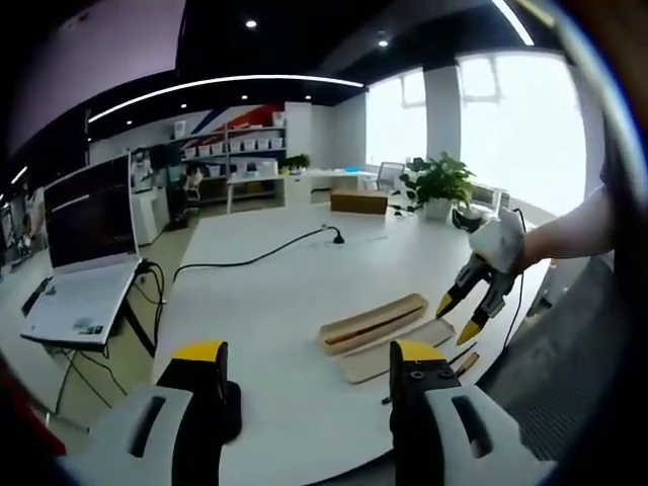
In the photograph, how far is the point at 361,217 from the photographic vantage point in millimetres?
1023

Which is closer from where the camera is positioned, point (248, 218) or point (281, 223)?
point (281, 223)

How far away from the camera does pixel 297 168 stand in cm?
369.4

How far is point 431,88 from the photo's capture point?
2.43m

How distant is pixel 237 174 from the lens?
12.147ft

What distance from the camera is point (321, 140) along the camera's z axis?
596.8cm

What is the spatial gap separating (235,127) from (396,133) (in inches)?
168.13

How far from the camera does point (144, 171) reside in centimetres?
364.6

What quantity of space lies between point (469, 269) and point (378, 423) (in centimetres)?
26.8

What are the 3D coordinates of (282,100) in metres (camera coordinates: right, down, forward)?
(-1.037, -4.247, 5.178)

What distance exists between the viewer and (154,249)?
9.320ft

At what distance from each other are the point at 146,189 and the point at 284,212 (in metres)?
4.80

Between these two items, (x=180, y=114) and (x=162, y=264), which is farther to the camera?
(x=180, y=114)

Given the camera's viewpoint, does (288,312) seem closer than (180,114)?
Yes

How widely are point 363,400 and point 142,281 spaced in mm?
2932

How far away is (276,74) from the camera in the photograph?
144.04 inches

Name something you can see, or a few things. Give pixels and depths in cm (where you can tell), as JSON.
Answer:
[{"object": "laptop", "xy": [91, 253]}, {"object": "trays", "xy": [373, 322], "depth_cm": 37.7}, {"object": "black cable", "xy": [260, 256]}]

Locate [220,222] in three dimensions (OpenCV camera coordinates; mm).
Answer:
(-504, -121, 1016)
